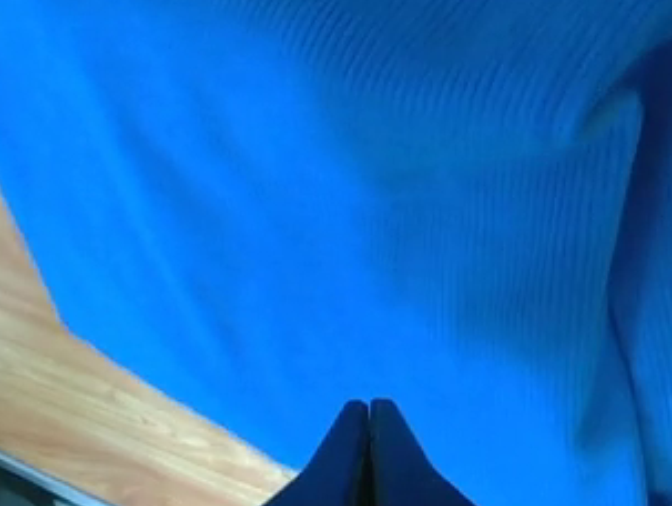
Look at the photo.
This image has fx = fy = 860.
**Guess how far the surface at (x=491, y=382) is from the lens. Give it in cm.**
16.0 cm

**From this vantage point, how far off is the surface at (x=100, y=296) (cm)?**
22.9 cm

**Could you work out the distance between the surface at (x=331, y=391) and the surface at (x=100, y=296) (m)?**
0.073 m

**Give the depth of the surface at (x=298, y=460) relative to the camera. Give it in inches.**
8.7 in

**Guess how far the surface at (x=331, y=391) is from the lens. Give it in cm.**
19.2 cm

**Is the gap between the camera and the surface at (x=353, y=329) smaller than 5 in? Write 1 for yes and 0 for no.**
0

